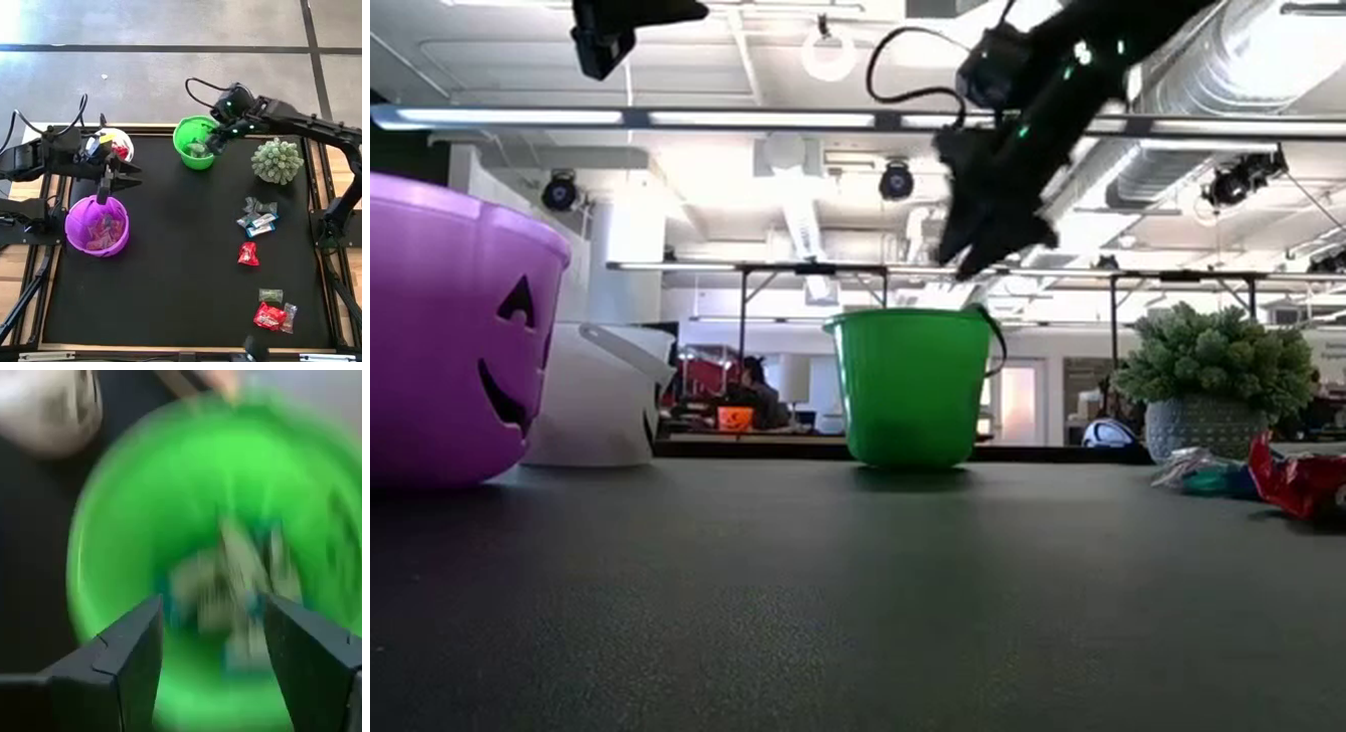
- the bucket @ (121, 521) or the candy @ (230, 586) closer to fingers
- the bucket
